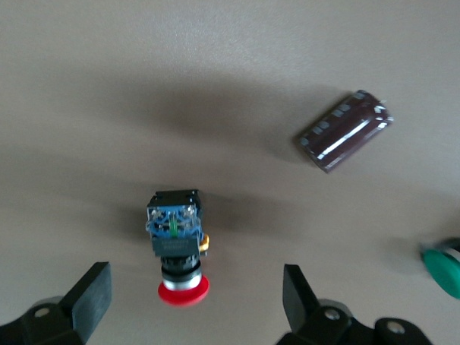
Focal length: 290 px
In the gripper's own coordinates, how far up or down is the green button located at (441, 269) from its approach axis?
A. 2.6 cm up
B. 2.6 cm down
B
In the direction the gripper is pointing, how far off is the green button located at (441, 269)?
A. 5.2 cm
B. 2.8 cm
A
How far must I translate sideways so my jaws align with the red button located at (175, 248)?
1.9 cm left
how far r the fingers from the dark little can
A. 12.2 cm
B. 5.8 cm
A
